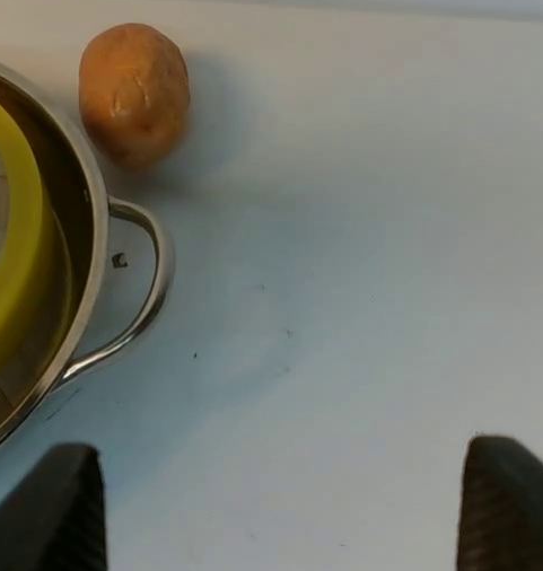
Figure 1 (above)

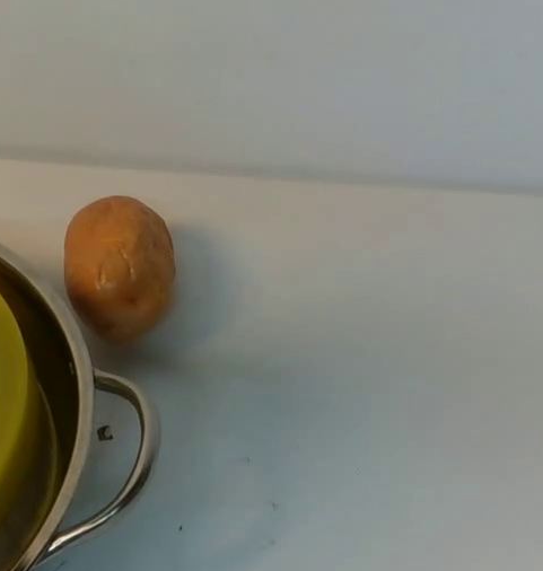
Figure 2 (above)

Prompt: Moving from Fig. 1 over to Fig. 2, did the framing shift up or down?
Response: Up.

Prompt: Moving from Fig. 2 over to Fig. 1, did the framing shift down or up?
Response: Down.

